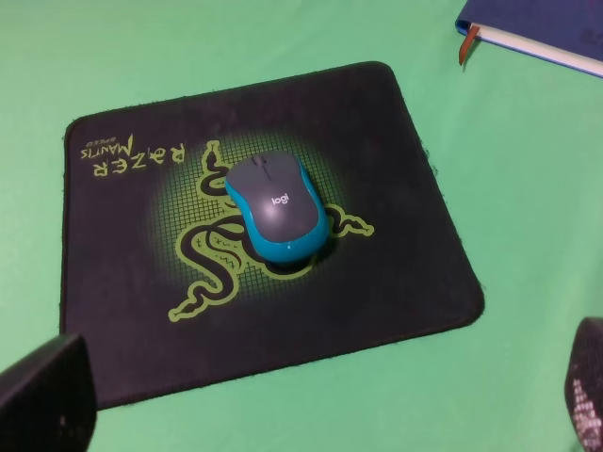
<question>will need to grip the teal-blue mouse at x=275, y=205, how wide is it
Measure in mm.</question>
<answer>50</answer>
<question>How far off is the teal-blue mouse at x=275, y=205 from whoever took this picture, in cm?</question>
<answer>36.2</answer>
